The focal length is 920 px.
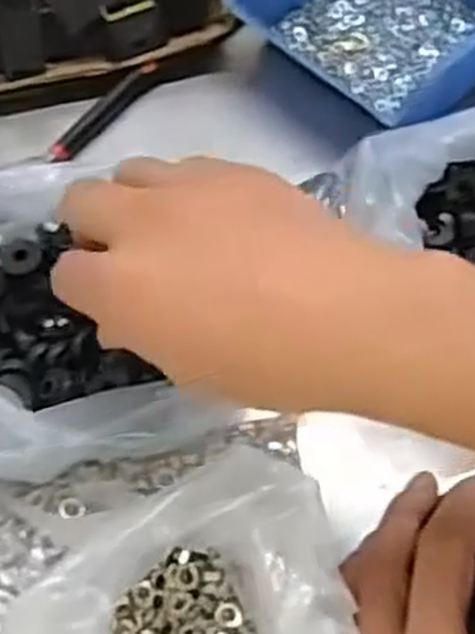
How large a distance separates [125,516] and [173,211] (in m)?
0.11

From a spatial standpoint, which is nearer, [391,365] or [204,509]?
[391,365]

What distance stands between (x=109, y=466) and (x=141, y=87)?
0.702 feet

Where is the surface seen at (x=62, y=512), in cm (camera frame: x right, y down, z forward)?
(-6.9, 7.7, 36.6)

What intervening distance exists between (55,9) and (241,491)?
0.28m

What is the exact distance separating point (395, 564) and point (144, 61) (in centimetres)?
29.5

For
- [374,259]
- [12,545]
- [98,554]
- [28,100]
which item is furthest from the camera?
[28,100]

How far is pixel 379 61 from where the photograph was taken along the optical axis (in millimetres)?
506

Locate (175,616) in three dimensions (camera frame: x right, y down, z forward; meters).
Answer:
(-0.024, 0.116, 0.358)

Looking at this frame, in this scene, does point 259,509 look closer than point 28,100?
Yes

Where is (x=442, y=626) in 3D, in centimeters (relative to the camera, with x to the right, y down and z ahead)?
(7.0, 10.6, 31.5)

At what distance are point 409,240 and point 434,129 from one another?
0.05 metres

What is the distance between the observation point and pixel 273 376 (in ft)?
0.94

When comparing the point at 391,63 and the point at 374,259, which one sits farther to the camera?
the point at 391,63

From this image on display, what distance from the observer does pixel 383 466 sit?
1.313 ft

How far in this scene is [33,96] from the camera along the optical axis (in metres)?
0.49

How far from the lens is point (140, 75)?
489 mm

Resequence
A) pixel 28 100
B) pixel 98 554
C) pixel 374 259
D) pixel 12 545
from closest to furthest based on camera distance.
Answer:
pixel 374 259 < pixel 98 554 < pixel 12 545 < pixel 28 100

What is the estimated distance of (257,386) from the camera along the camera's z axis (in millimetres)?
290

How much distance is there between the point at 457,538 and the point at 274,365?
10.2cm

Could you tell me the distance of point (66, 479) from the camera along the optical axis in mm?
376

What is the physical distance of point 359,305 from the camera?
27.1 centimetres

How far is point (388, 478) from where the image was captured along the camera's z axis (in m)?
0.40
